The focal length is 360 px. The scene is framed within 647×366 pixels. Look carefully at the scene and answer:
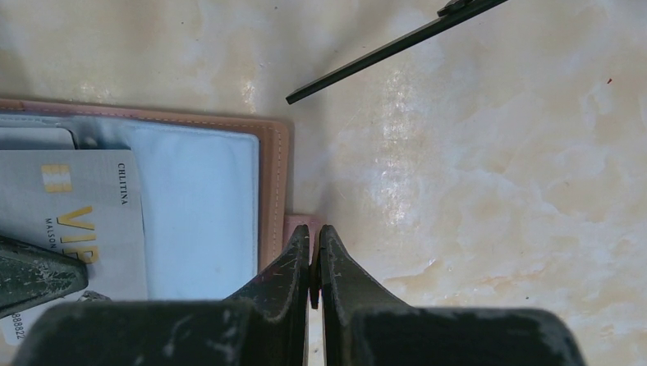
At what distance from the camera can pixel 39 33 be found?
0.129 meters

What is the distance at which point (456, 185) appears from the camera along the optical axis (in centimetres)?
15.6

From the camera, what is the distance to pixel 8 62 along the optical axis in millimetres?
132

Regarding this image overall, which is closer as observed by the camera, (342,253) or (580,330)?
(342,253)

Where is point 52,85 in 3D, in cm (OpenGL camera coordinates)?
(-10.4, 3.7, -13.5)

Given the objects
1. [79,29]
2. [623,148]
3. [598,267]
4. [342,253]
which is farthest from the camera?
[598,267]

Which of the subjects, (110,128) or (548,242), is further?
(548,242)

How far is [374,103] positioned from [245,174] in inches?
2.33

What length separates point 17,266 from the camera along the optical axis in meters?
0.134

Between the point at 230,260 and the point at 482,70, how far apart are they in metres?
0.131

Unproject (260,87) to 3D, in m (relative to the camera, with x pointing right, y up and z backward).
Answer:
(-0.024, 0.037, -0.138)

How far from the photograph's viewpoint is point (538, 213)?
16.2 cm

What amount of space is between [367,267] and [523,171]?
82 mm

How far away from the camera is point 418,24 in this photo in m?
0.131

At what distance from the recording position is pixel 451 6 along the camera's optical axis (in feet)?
0.310

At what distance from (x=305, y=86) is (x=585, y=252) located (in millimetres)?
156

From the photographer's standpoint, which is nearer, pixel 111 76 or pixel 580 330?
pixel 111 76

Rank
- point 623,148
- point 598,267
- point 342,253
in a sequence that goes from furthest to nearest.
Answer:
point 598,267, point 623,148, point 342,253

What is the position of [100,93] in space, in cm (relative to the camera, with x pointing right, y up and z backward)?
(-8.6, 3.5, -13.7)

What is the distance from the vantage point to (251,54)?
13.3cm

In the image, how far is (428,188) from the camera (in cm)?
15.6

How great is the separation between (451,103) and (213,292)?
132 millimetres

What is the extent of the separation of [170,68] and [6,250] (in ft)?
0.299
